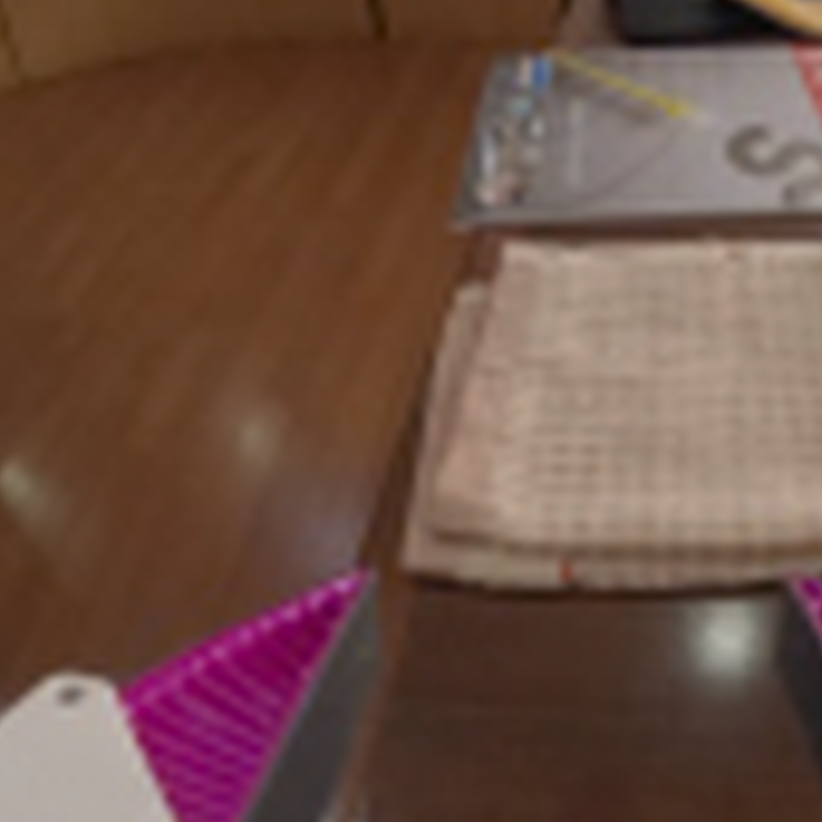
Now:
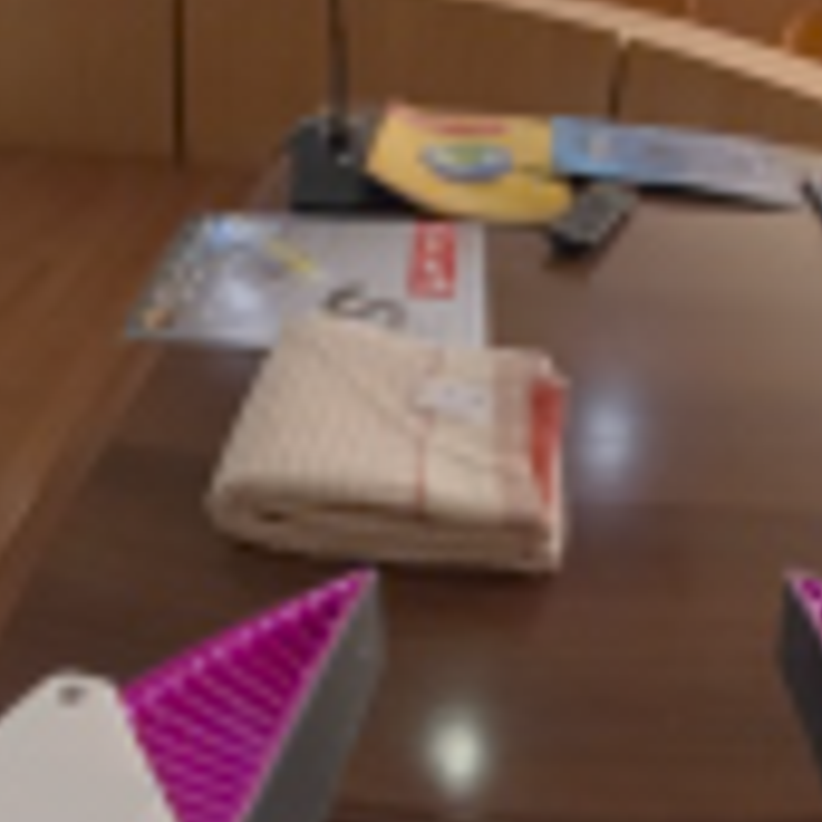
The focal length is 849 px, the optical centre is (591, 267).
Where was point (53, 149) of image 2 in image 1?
[236, 43]
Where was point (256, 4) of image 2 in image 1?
out of view
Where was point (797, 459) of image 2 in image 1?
out of view
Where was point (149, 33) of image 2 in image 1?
out of view
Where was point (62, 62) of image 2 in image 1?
out of view
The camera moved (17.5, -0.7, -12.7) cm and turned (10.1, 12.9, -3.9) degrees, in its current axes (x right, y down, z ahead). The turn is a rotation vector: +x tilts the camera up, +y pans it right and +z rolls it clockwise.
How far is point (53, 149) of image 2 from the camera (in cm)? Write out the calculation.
Match in image 1: (236, 43)
Lens distortion: too large to triangulate
Estimated depth ≈ 296.2 cm
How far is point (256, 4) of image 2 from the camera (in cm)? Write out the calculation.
Match in image 1: out of view, so can't triangulate
Estimated depth ≈ 267.7 cm
